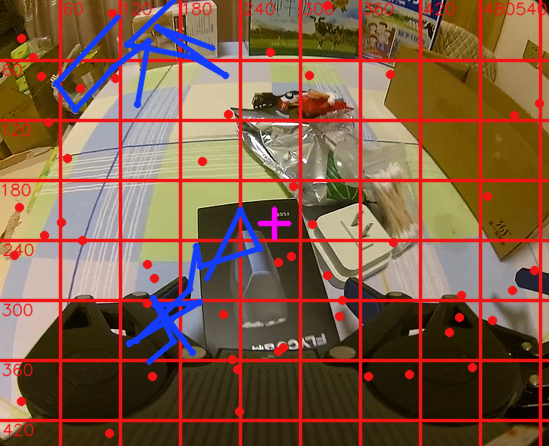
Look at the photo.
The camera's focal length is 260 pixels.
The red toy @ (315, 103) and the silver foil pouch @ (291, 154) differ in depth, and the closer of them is the silver foil pouch.
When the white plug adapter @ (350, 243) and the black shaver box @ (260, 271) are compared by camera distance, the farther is the white plug adapter.
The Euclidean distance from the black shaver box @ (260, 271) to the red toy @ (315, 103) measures 24.5 cm.
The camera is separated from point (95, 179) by 26.3 cm.
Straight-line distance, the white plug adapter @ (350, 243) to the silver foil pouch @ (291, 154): 11.2 cm.
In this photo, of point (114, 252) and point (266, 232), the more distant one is point (114, 252).
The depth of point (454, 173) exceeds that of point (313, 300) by 12.9 cm.
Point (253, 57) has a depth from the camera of 49.1 cm.
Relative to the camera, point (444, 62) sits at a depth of 32.1 cm.
